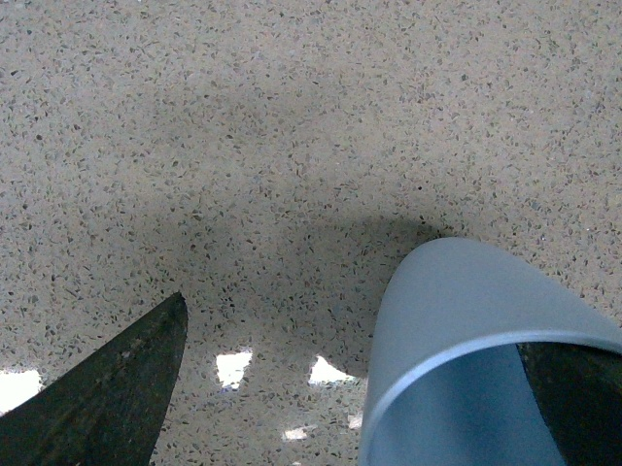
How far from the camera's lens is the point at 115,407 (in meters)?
0.070

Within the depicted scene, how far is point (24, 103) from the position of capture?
0.184 meters

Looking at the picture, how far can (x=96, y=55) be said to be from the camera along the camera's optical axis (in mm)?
189

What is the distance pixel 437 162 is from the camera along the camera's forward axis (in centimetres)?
19.7

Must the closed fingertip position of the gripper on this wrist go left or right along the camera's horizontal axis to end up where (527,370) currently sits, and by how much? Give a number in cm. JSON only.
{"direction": "right", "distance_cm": 4.4}

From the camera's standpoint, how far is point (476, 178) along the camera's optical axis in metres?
0.198

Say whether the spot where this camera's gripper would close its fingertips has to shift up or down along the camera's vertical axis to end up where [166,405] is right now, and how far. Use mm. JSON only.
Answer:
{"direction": "down", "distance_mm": 18}

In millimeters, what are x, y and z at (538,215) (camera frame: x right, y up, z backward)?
(118, 12, -199)

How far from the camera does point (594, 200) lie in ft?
0.659

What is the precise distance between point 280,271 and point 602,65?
0.666 feet

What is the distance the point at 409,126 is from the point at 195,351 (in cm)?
15.3

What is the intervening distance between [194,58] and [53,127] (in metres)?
0.075

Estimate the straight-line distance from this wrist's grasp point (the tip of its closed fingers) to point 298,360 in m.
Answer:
0.093

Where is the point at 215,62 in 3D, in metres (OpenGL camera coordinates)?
(-0.048, 0.088, -0.192)

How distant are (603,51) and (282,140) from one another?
0.587 feet

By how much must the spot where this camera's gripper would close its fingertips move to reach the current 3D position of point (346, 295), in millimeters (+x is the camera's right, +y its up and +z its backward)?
(8, -6, -87)

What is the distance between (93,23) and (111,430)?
19.9cm

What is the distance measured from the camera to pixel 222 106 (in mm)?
191

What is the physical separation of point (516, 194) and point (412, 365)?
0.154m

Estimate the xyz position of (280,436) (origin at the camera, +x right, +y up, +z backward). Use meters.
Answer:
(-0.014, -0.094, -0.184)

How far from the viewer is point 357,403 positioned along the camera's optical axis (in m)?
0.187

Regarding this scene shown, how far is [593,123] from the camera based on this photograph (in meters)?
0.203
